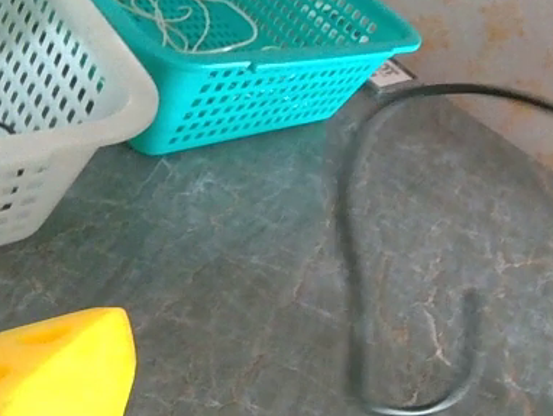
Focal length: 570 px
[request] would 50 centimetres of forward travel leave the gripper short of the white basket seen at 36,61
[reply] No.
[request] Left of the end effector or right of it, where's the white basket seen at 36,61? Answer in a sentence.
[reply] The white basket seen at 36,61 lies to the gripper's left.
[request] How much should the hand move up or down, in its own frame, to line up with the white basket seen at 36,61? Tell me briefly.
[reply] The gripper should go 3.3 centimetres down.
